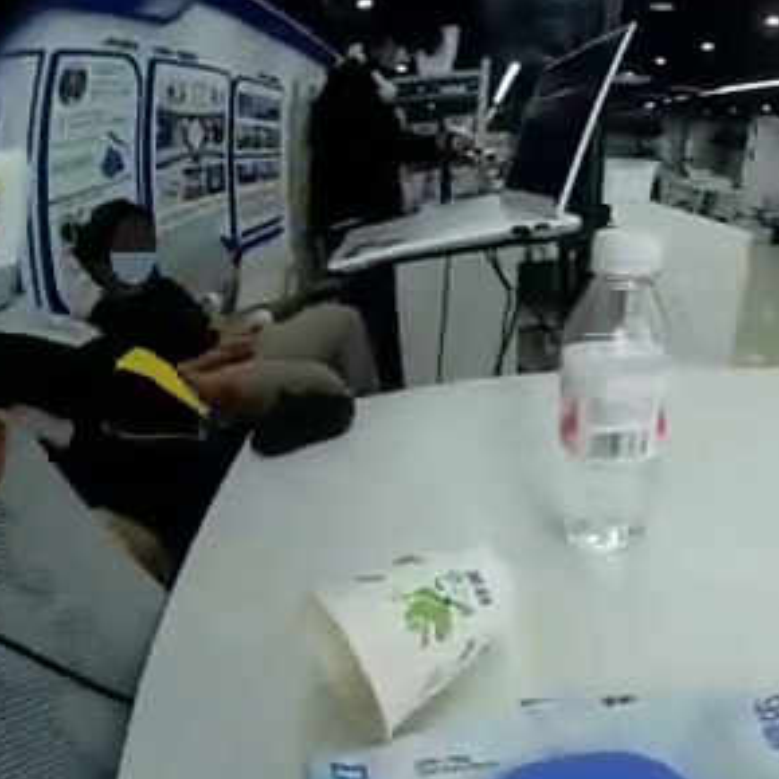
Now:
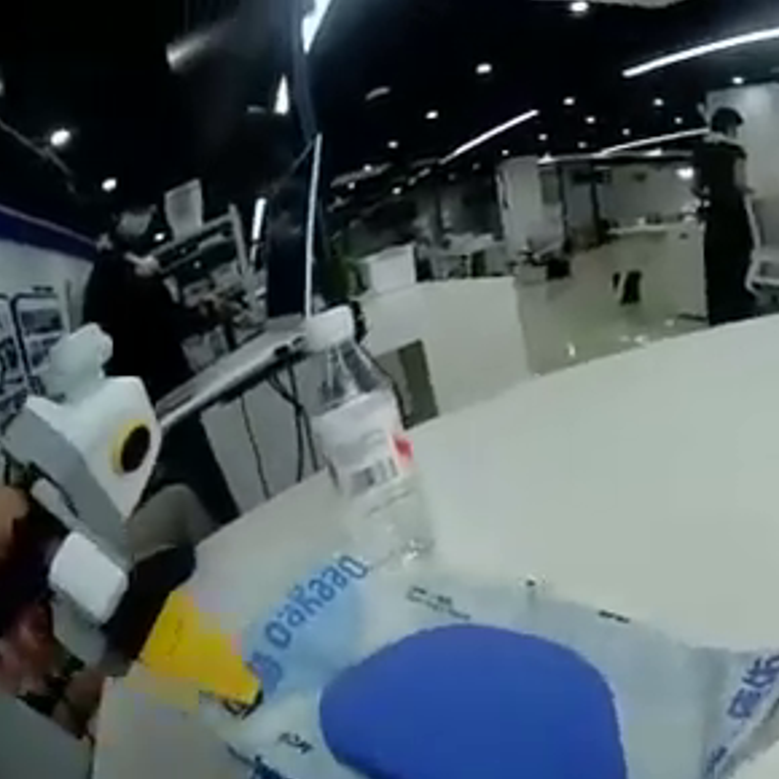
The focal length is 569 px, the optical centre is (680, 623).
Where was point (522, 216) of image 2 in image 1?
[764, 173]
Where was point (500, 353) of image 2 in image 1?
[712, 302]
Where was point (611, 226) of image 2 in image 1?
out of view
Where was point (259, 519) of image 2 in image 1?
[435, 406]
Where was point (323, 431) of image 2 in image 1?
[579, 366]
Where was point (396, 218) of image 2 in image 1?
[637, 130]
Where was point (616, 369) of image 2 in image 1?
out of view
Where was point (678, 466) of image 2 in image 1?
out of view
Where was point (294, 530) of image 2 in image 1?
[477, 435]
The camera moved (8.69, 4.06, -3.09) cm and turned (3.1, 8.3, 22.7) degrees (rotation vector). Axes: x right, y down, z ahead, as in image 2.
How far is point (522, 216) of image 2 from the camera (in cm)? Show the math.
Same point in image 1: (764, 173)
Lens distortion: too large to triangulate
Depth by eye ~ 453.4 cm
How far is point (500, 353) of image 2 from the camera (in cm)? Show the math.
Same point in image 1: (712, 302)
Lens distortion: too large to triangulate
Depth by eye ~ 186.4 cm
